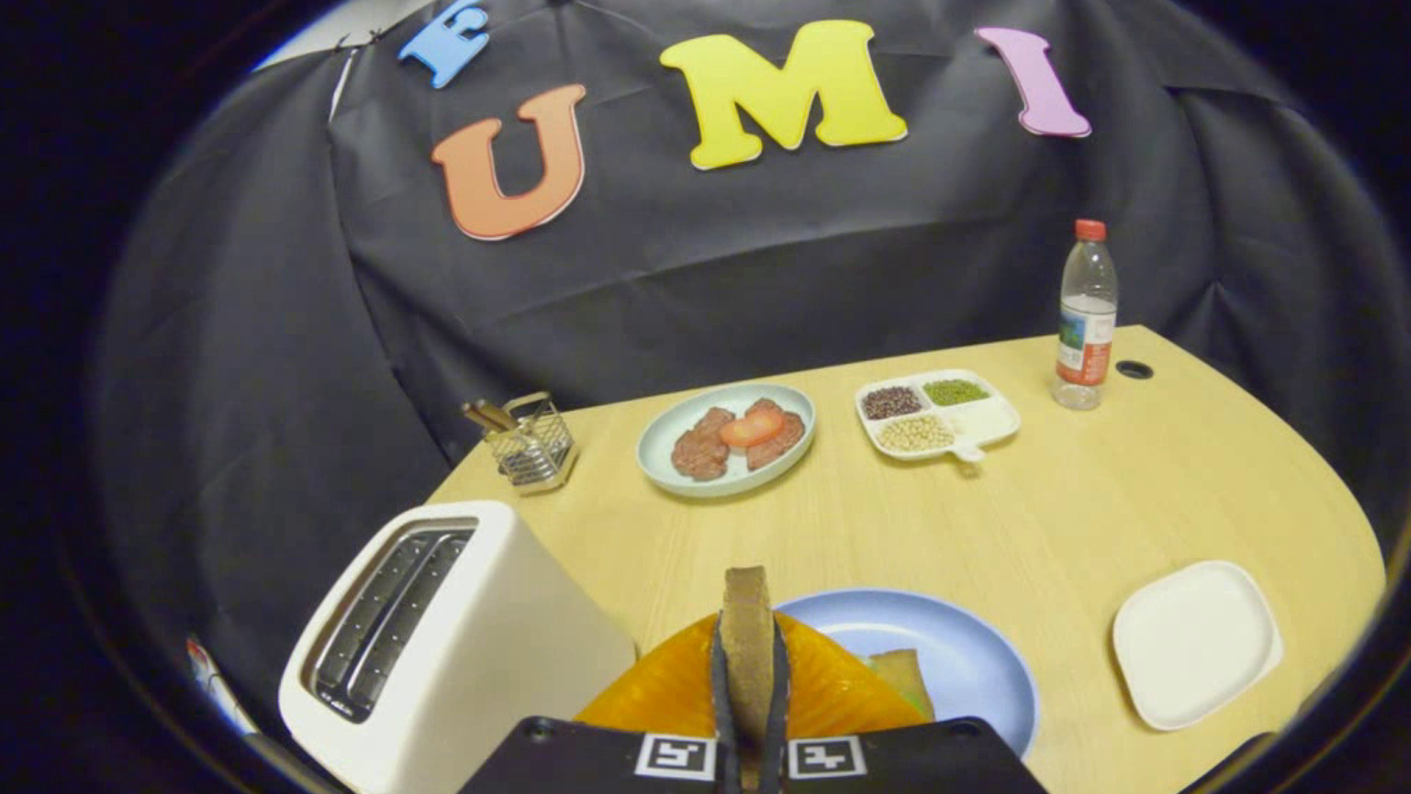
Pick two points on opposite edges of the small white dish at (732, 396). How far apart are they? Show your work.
Physical size ~ 20.6 cm
Edge pixels: (638, 462), (814, 418)
Apparent size = sqrt((814 - 638)**2 + (462 - 418)**2) = 181 px
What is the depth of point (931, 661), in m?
0.219
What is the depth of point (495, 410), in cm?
40.7
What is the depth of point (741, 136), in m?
0.586
